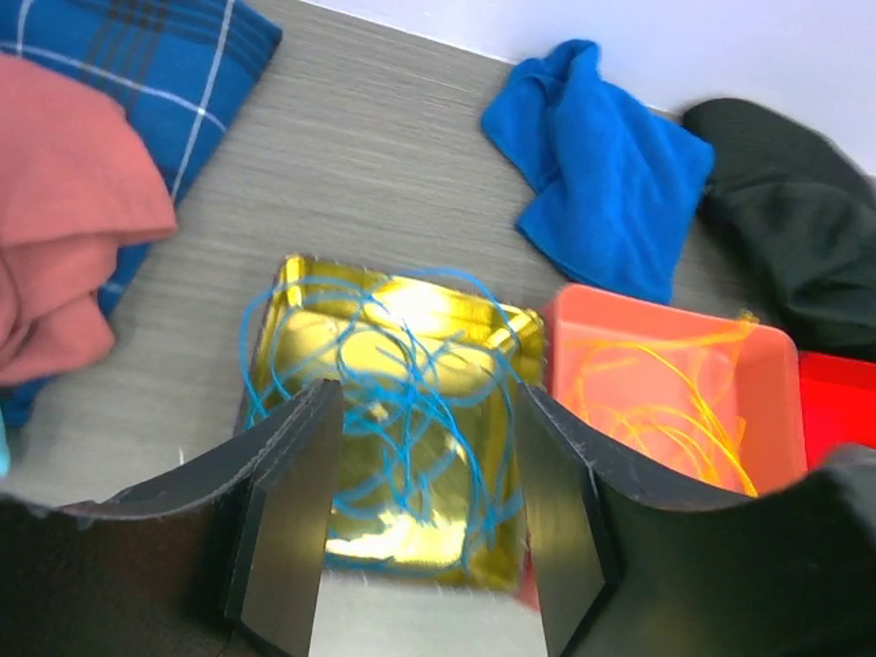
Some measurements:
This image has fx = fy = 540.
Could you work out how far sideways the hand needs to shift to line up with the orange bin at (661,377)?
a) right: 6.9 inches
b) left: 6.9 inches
a)

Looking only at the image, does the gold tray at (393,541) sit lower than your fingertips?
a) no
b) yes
b)

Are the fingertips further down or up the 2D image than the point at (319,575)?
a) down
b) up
b)

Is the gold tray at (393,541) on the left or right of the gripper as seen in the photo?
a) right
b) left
b)

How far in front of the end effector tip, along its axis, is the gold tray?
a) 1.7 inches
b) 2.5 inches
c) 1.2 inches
c)

